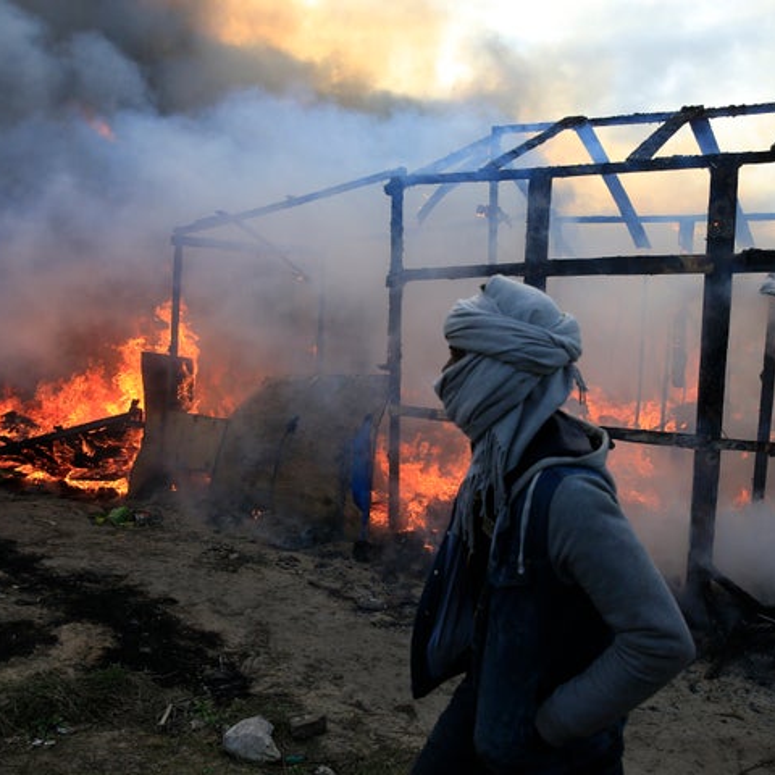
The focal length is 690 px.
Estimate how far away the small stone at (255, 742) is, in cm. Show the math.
Edges: (222, 746), (277, 746)
Real size ~ 31.5 cm
Size in the image = 277 - 222 = 55 px
Depth = focal length * real size / size in the image = 690 * 31.5 / 55 = 395.2 cm
